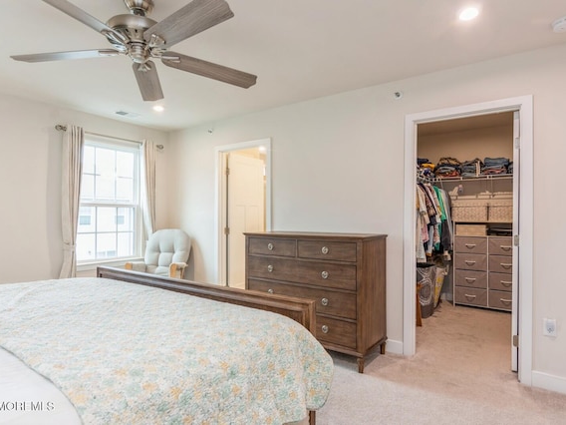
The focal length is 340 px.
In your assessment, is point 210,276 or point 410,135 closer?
point 410,135

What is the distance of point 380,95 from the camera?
320 cm

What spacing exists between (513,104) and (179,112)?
3.28 m

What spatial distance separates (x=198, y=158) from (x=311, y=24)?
112 inches

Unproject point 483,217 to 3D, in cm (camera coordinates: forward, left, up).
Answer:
(461, -266, -7)

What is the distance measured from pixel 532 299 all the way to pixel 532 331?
234 millimetres

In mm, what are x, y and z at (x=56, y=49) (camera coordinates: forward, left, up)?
(2439, 1635, 1174)

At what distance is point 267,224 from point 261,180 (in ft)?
4.73

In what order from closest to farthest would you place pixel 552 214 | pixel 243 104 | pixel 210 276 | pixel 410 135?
pixel 552 214, pixel 410 135, pixel 243 104, pixel 210 276

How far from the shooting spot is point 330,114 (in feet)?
11.5

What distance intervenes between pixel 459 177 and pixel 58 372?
194 inches

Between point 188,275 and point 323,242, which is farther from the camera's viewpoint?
point 188,275

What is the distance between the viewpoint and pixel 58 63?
2673 millimetres

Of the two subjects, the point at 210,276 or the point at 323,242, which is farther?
the point at 210,276

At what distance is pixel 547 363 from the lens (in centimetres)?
249

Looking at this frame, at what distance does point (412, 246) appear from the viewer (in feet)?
9.94

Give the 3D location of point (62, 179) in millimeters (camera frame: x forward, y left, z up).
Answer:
(3751, 2446, 370)

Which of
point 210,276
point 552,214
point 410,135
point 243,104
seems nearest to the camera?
point 552,214

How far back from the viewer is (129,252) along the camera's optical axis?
4.53 metres

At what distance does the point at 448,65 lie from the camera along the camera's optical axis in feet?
9.17

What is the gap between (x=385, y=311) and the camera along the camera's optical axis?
10.3 ft

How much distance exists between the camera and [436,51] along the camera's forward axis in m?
2.54

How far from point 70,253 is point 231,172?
2121 mm
